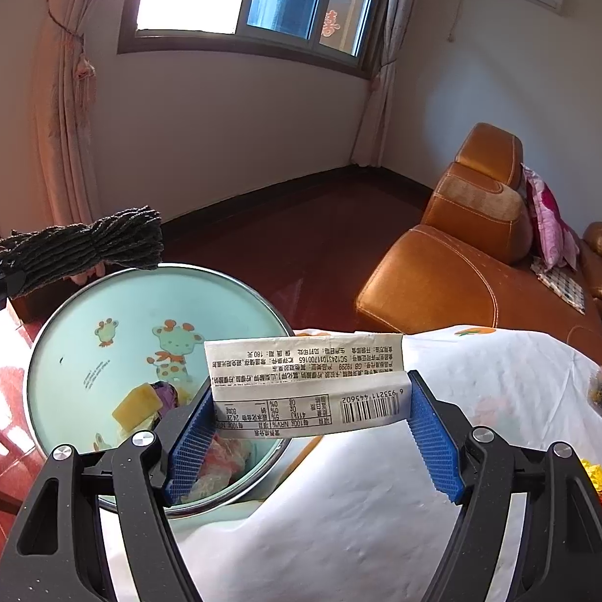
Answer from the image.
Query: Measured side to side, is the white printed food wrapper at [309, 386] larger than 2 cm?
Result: Yes.
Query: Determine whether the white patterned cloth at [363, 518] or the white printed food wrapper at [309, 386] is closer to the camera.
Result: The white printed food wrapper.
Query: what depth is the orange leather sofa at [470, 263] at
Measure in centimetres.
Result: 83.4 cm.
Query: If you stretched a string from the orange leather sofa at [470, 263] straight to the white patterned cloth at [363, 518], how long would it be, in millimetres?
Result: 880 mm.
